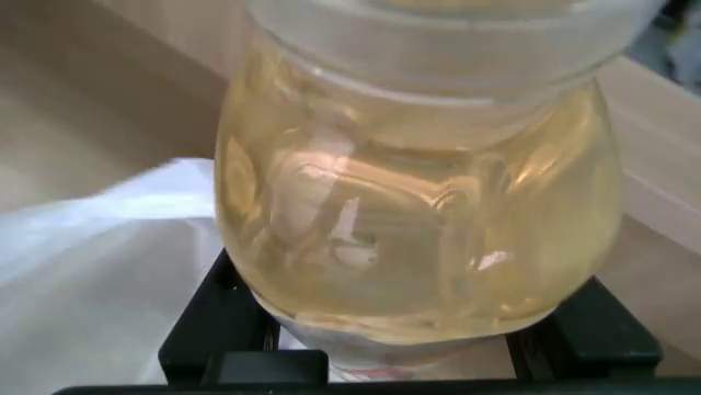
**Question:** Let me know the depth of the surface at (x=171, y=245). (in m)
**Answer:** That's 0.359 m.

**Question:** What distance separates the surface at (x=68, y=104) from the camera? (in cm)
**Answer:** Around 43.4 cm.

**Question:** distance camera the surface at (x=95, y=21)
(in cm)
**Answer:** It's roughly 52.2 cm from the lens.

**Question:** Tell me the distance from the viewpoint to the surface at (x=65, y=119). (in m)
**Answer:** The surface at (x=65, y=119) sits about 0.421 m away.

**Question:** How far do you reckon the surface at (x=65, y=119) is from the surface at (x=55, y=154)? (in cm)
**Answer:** Just about 5.3 cm.

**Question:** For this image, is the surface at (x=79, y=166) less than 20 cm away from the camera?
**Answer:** nope

